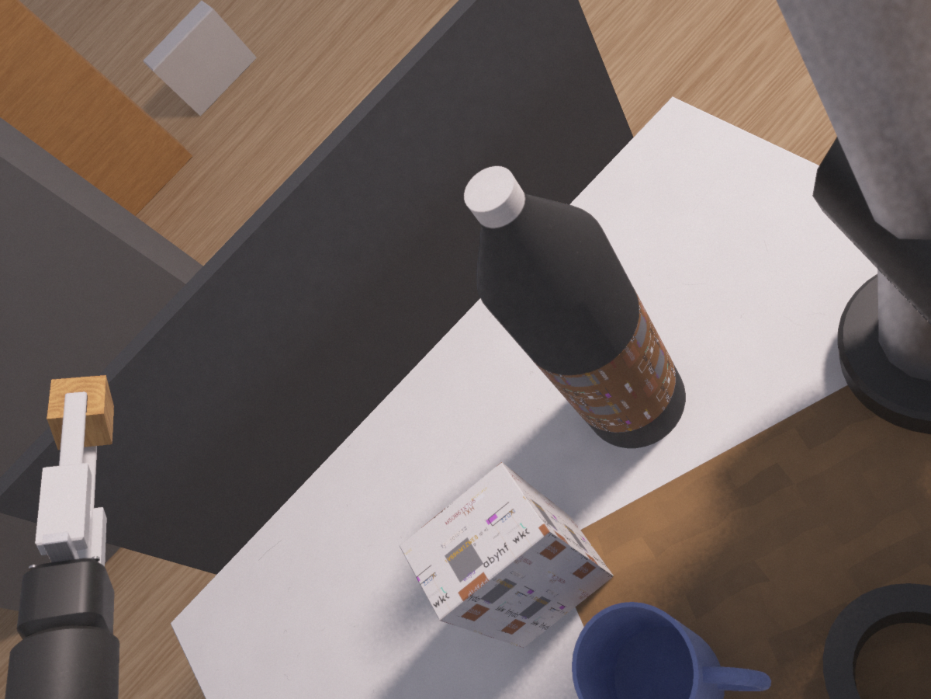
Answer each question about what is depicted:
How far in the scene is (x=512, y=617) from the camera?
570mm

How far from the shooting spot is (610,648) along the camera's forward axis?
0.567 m

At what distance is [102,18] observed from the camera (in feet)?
10.383

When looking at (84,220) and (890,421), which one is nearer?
(890,421)

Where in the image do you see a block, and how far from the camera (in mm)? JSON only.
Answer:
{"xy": [95, 408], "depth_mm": 508}

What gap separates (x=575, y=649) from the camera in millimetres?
515

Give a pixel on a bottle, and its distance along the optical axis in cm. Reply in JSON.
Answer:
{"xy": [573, 311], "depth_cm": 46.8}

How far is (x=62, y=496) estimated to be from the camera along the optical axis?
0.449 metres

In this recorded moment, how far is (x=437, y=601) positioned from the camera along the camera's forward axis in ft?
1.685

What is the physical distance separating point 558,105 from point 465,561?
1.854 ft

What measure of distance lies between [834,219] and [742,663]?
31.4cm

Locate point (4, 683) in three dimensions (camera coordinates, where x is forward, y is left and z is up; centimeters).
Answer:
(182.3, 107.7, -78.0)

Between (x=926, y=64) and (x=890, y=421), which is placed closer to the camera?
(x=926, y=64)

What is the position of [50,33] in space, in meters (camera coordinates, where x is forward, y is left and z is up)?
(2.020, 1.075, 0.818)

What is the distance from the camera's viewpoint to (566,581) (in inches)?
22.64

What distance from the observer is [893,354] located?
0.550 meters

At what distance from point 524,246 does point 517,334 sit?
7.2 centimetres

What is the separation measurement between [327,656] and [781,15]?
1.605 m
